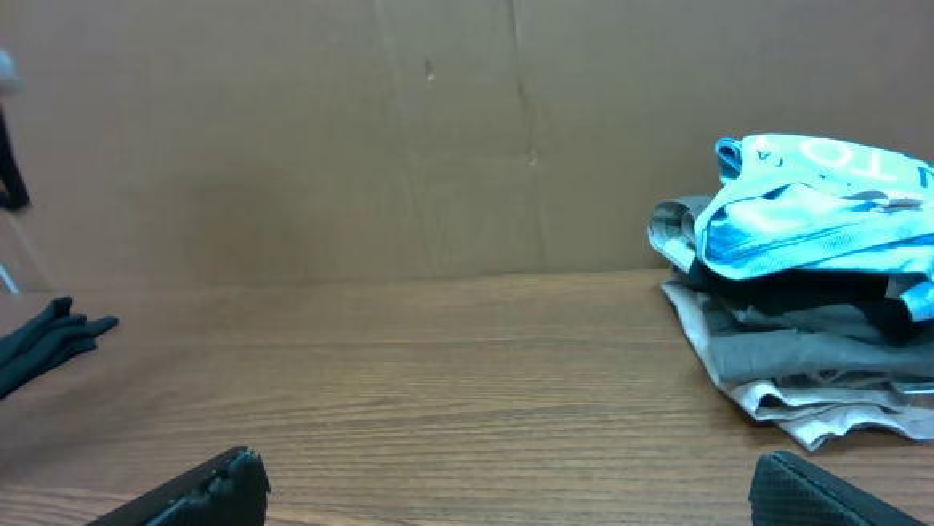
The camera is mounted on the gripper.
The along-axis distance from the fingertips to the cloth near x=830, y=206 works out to 24 centimeters.
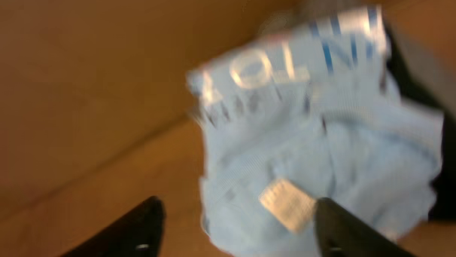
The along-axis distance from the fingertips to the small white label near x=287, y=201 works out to 9 centimeters.
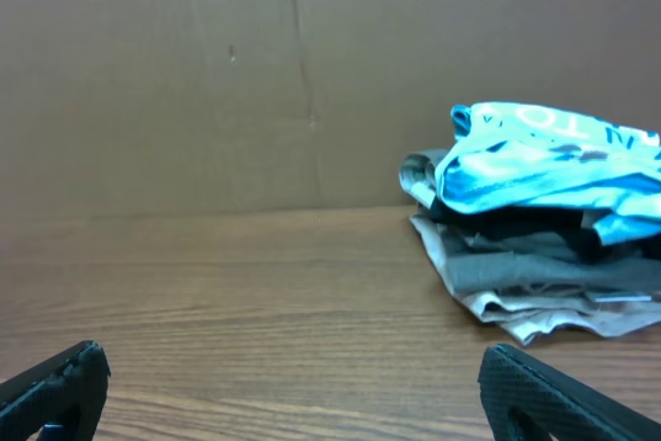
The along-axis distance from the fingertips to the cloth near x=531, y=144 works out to 28 centimeters.
